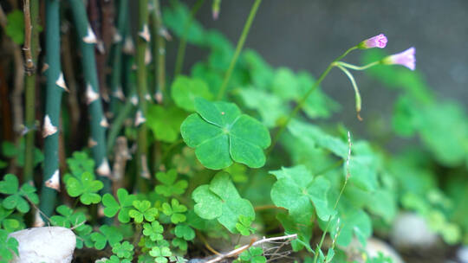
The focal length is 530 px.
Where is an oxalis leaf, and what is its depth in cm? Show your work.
Position in the image: (224, 135)
Endpoints: (184, 120), (263, 150)
Apparent span = √((263 - 184)² + (150 - 120)²) = 85 px
Actual span ≈ 4.8 cm
Depth = focal length · actual span / apparent span = 530 · 4.8 / 85 = 29.9 cm
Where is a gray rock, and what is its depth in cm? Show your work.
Position in the image: (412, 233)
Endpoints: (393, 226), (438, 240)
Apparent span = √((438 - 393)² + (240 - 226)²) = 47 px
Actual span ≈ 4.3 cm
Depth = focal length · actual span / apparent span = 530 · 4.3 / 47 = 48.5 cm
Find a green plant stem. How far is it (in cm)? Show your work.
Position in the image: (305, 99)
Endpoints: (267, 154), (354, 46)
Apparent span = √((354 - 267)² + (154 - 46)²) = 139 px
Actual span ≈ 9.3 cm
Depth = focal length · actual span / apparent span = 530 · 9.3 / 139 = 35.5 cm
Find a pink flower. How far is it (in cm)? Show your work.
Position in the image: (402, 59)
Endpoints: (382, 60), (415, 58)
Apparent span = √((415 - 382)² + (60 - 58)²) = 33 px
Actual span ≈ 1.8 cm
Depth = focal length · actual span / apparent span = 530 · 1.8 / 33 = 28.9 cm
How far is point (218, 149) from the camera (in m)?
0.295
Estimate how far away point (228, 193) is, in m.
0.297
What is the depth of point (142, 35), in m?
0.328
